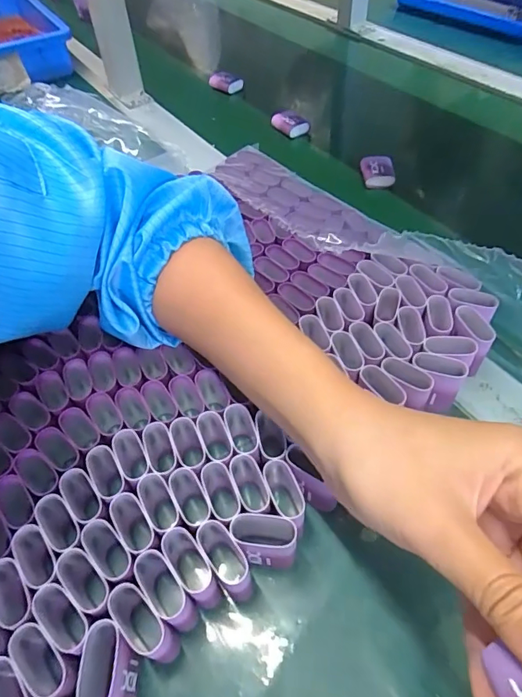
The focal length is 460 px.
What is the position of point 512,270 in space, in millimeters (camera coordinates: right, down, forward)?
(165, -51, 296)

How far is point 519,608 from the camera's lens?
0.462 ft

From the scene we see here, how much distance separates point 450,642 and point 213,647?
0.123 metres

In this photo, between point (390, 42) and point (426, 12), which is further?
point (426, 12)

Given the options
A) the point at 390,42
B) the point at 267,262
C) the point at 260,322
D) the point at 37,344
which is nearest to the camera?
the point at 260,322

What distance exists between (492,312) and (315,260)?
137 mm

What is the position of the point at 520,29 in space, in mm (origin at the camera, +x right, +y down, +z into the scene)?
(450, -554, 777)

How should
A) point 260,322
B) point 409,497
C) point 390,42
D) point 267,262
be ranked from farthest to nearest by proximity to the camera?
point 390,42, point 267,262, point 260,322, point 409,497

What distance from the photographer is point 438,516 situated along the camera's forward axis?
15.9cm

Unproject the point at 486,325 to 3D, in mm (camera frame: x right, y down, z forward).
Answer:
(156, -16, 316)

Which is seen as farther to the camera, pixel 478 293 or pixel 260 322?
pixel 478 293

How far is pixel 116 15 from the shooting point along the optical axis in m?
0.615

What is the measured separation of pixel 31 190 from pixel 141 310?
0.093m

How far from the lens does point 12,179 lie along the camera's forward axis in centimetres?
21.8

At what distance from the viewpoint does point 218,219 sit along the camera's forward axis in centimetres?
31.2

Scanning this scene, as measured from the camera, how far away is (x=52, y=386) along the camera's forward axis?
1.037ft

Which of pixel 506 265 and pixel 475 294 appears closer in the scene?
pixel 506 265

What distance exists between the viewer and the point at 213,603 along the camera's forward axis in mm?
256

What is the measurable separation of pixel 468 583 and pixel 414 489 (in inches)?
1.28

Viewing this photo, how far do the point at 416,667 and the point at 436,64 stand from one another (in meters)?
0.798

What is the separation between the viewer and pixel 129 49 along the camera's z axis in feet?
2.119

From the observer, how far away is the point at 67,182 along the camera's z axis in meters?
0.252

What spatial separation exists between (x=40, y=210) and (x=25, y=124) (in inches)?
2.27
